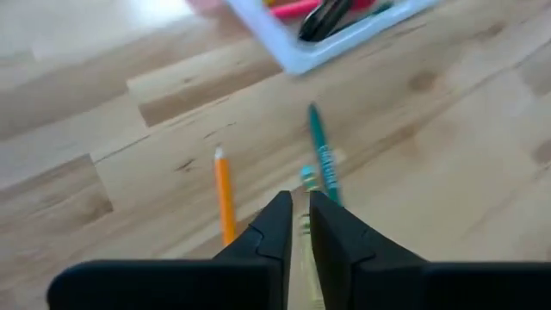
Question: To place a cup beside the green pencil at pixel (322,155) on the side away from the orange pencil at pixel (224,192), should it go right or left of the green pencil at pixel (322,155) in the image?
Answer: Right.

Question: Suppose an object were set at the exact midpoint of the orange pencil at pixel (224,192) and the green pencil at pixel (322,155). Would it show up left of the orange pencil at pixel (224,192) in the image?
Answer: No.

